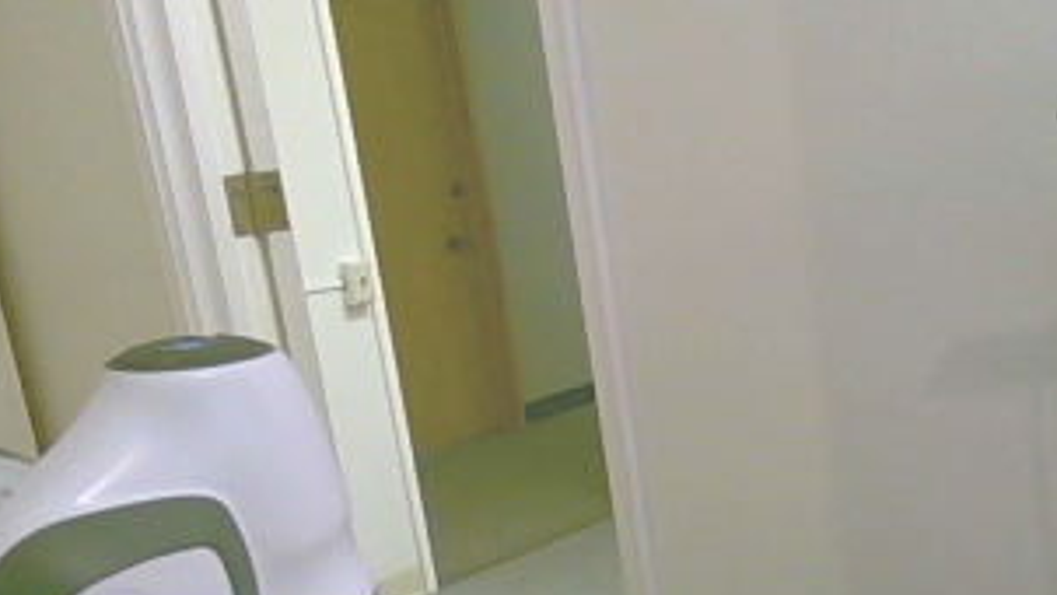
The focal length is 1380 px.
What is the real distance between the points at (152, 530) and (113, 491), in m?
0.022
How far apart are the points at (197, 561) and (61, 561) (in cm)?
4.9
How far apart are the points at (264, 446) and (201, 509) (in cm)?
3.8
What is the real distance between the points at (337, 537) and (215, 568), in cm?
6.6
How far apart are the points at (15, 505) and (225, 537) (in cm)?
7.8
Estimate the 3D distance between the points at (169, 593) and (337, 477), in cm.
9.5
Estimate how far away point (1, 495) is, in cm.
54.6
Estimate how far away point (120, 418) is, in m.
0.544
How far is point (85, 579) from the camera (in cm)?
50.6
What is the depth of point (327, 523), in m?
0.589
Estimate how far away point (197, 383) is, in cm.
54.7
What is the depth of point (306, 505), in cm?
57.9
